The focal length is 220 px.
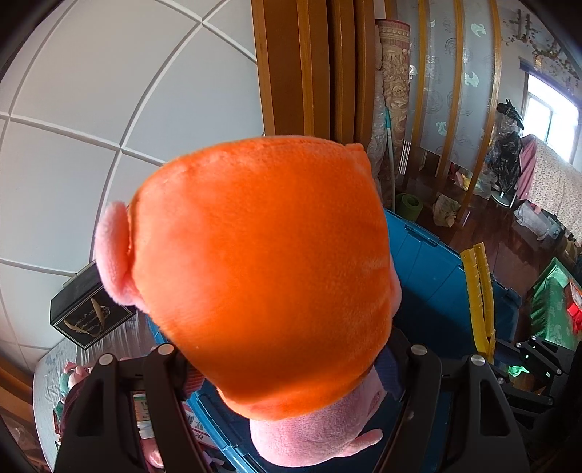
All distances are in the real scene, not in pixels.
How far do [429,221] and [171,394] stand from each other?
1.561 m

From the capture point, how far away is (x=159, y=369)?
0.065 metres

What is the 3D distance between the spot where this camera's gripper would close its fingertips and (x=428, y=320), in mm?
434

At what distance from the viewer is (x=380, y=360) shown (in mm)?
87

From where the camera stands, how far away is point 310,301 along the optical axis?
0.233 ft

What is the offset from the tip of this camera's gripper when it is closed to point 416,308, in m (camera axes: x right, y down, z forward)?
(0.285, 0.108, 0.299)

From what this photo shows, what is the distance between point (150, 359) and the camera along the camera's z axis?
0.226 ft

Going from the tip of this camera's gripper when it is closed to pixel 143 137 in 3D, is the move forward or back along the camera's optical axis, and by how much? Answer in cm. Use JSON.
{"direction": "forward", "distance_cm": 38.6}

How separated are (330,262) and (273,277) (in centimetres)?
1.9

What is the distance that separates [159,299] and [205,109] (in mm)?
712

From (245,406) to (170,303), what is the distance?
56 mm

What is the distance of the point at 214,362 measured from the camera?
74mm

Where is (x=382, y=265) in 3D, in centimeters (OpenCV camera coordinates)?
(3.5, 0.8, 8.0)

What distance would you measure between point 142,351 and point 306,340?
650 millimetres

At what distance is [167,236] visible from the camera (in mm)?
68

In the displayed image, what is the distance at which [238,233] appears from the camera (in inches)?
2.66

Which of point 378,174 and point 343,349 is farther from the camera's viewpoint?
point 378,174

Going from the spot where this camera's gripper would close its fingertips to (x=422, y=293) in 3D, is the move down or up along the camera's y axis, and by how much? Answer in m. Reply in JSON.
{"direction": "down", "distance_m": 0.067}

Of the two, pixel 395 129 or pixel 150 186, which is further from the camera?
pixel 395 129

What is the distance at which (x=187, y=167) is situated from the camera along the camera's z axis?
0.066 m

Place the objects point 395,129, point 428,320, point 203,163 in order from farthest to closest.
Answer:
point 395,129 > point 428,320 > point 203,163

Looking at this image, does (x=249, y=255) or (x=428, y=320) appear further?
(x=428, y=320)

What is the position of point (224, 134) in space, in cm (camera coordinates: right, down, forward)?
(-21.8, -37.6, 66.8)

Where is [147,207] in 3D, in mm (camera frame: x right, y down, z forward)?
(-51, -13, 68)

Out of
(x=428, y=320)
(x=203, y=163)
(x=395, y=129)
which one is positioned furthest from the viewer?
(x=395, y=129)

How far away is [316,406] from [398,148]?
120.8 centimetres

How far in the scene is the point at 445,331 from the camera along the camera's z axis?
368 mm
